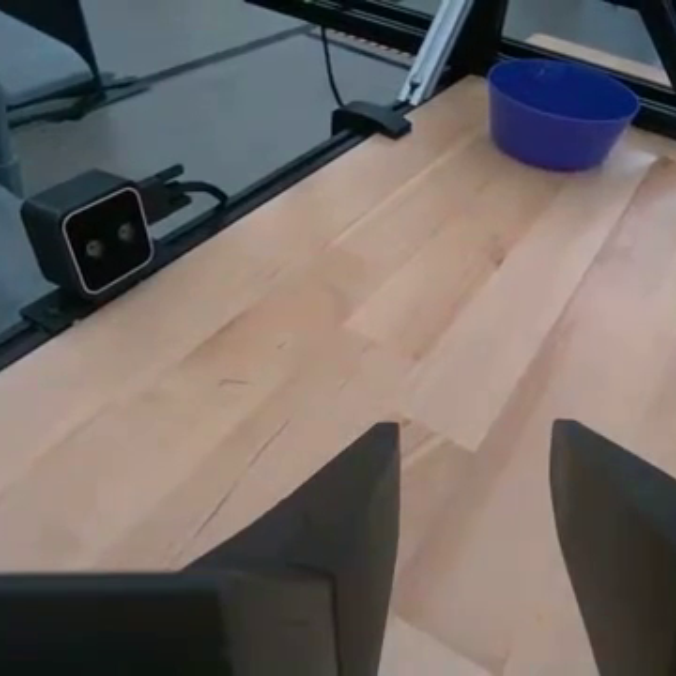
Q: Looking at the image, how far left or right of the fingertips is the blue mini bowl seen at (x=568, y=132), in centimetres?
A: right 9
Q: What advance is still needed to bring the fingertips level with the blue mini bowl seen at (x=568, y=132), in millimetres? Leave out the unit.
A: 376
